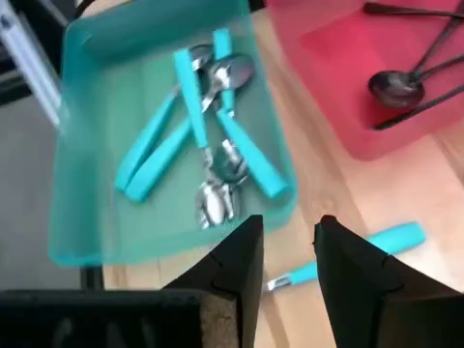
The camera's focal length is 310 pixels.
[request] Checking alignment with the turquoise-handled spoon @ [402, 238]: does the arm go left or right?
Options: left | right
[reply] right
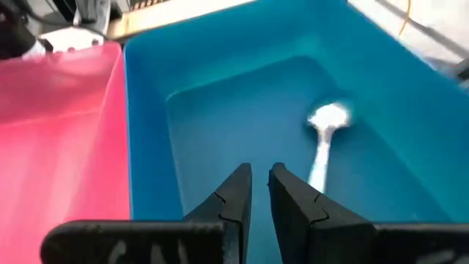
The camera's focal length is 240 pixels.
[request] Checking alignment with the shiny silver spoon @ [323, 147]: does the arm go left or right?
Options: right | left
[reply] right
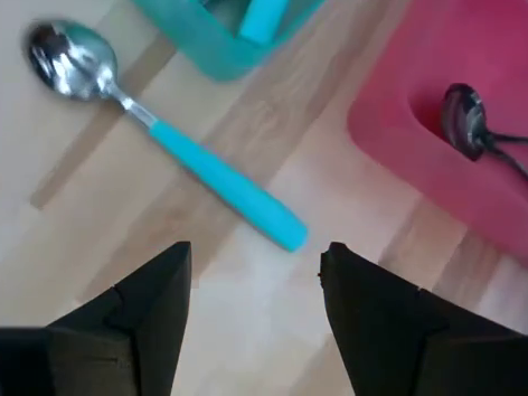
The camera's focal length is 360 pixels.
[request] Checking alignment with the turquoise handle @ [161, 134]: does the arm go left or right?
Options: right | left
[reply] left
